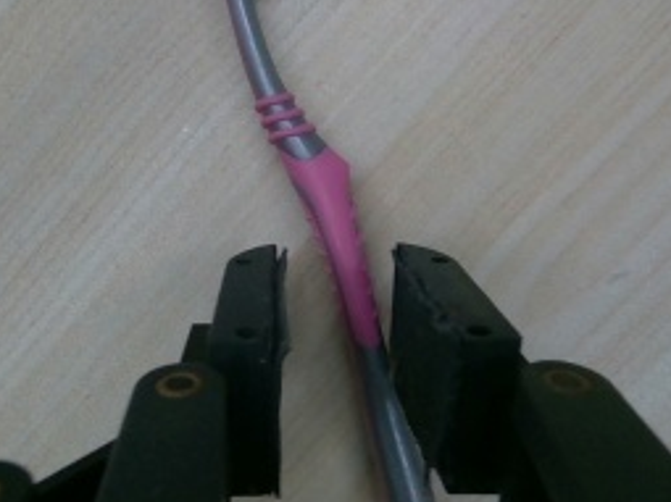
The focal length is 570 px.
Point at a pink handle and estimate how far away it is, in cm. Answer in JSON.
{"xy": [322, 174], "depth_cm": 11.0}
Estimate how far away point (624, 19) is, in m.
0.12
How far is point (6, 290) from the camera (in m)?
0.12
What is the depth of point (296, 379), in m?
0.12
